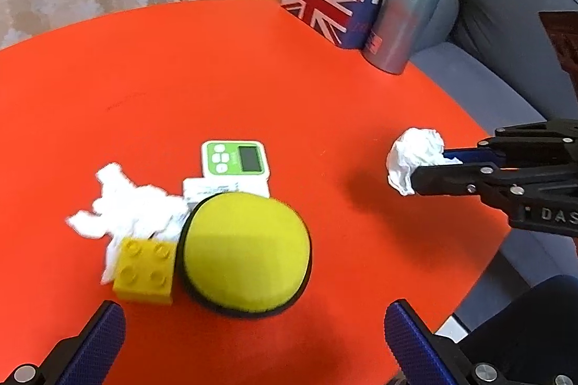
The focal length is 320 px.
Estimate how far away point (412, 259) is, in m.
0.220
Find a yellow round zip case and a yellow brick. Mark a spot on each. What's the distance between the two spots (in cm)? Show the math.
Yellow round zip case: at (246, 260), depth ≈ 16.9 cm
Yellow brick: at (145, 273), depth ≈ 16.1 cm
Gap in the image plane ≈ 5.4 cm
Depth gap = 16.9 - 16.1 = 0.8 cm
Distance = √(gap in the image plane² + depth gap²) = √(5.4² + 0.8²) = 5.5 cm
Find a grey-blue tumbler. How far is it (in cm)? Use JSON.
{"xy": [406, 21], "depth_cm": 31.9}
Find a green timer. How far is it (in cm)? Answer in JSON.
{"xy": [234, 160], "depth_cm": 23.3}
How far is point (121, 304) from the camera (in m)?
0.168
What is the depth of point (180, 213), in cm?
19.1
